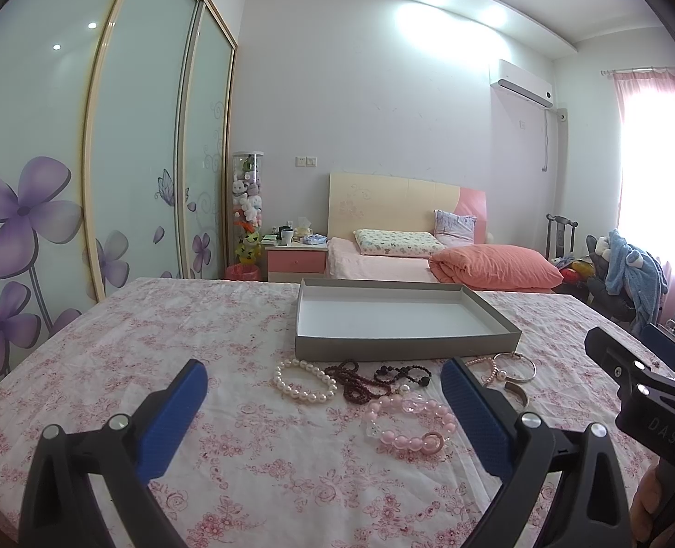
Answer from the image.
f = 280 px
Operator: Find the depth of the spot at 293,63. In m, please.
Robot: 1.95
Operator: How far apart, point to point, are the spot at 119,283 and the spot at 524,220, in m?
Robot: 3.44
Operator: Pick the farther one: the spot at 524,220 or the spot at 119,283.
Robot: spot at 524,220
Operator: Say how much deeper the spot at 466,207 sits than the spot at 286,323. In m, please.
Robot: 1.98
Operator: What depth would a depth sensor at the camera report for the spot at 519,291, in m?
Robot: 1.28
